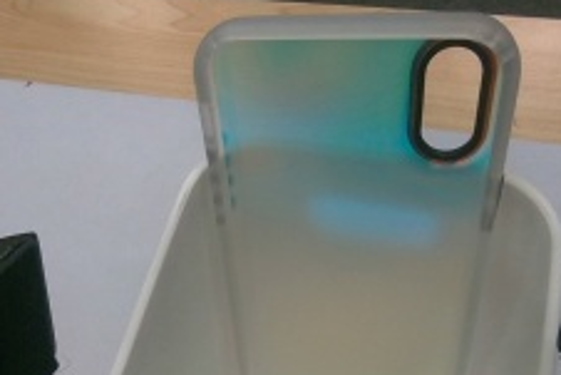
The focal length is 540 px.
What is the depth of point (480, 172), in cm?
12.6
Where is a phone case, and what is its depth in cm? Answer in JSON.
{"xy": [358, 207], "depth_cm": 13.7}
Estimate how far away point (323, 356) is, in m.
0.17
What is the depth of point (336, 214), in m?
0.14
